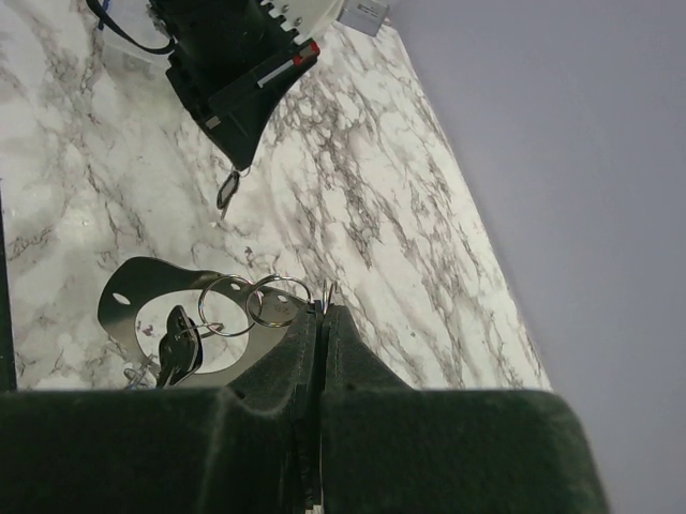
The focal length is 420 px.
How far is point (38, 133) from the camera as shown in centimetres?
37.4

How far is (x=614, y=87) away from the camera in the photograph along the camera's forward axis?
24.59 inches

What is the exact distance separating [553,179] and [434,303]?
0.310 metres

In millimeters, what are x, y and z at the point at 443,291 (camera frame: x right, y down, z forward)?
(147, 48, 636)

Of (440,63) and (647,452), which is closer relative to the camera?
(647,452)

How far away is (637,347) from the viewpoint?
2.043 feet

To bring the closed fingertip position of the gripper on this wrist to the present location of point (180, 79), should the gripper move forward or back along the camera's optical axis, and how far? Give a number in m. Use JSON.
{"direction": "forward", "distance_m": 0.142}

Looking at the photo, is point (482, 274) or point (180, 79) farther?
point (482, 274)

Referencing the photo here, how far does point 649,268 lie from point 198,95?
643mm

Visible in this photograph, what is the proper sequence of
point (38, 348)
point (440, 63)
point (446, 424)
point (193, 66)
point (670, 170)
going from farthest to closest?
point (440, 63), point (670, 170), point (38, 348), point (193, 66), point (446, 424)

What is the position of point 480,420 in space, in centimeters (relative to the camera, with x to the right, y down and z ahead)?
(1.0, 1.2, 3.1)

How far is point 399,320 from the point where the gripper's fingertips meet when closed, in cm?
41.6

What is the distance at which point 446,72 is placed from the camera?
33.44 inches

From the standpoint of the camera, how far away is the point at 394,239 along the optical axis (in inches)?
24.27

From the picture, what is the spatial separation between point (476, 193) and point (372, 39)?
0.370m

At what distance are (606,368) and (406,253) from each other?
0.372 meters

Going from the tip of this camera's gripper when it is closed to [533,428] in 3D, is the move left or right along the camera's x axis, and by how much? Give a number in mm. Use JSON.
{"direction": "right", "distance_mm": 19}

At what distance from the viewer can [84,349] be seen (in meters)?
0.329

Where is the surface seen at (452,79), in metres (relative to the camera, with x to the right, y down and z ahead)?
(0.214, -0.363, 0.840)

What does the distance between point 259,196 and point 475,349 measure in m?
0.384

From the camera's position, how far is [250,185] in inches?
19.51

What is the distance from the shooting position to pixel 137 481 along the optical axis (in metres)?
0.029

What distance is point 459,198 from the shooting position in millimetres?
781

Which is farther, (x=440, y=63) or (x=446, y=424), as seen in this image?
(x=440, y=63)

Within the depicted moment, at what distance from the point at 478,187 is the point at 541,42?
26.4 centimetres

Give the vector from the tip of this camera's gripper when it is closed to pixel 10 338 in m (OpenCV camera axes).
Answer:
(-0.241, 0.039, 0.156)

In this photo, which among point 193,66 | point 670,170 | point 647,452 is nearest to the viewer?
point 193,66
